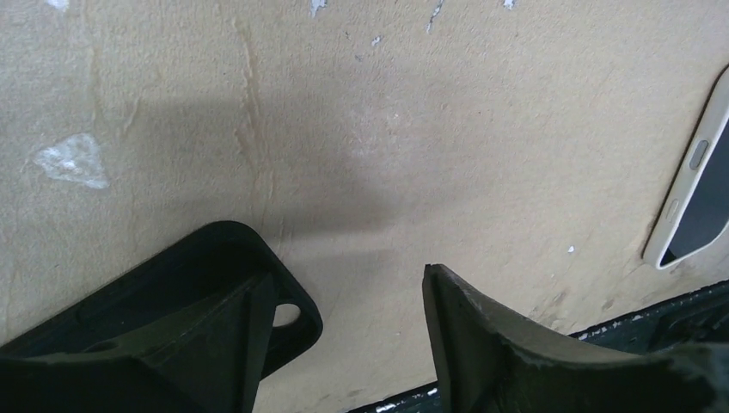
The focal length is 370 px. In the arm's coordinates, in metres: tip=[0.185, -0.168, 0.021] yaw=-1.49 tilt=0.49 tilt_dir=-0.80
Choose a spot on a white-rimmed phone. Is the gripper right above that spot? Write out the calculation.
White-rimmed phone: pixel (692, 221)
Going straight down, the gripper lands at: (338, 250)
Offset right in the image ~ 0.252 m
Offset up in the image ~ -0.035 m, ignoring height (the point only appears above the landing spot because of the viewpoint)
Image right, in the arm's axes = (cos(yaw), sin(yaw)) = (cos(-1.49), sin(-1.49)) = (0.081, -0.997)
Image up, in the arm's axes = (-sin(yaw), cos(yaw)) = (0.997, 0.081)
Move = offset right * image right + offset up * image up = 0.252 * (0.081, -0.997) + (-0.035) * (0.997, 0.081) = (-0.014, -0.254) m
New position = tip + move = (0.185, -0.168) + (-0.014, -0.254) = (0.171, -0.422) m
Length of the move = sqrt((-0.014)**2 + (-0.254)**2) = 0.254 m
Lined up (within 0.02 m)? 0.254 >= 0.02, so no
